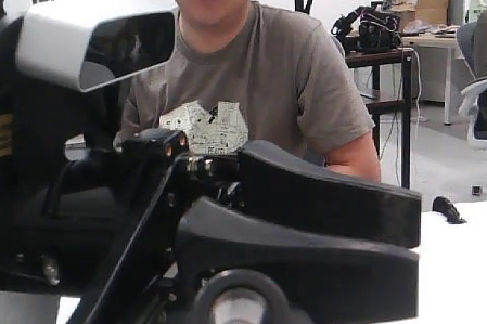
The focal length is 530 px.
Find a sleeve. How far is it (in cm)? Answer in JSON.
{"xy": [334, 118], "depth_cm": 72.7}
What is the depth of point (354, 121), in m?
0.730
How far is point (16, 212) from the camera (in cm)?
20.1
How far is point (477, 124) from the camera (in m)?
2.671
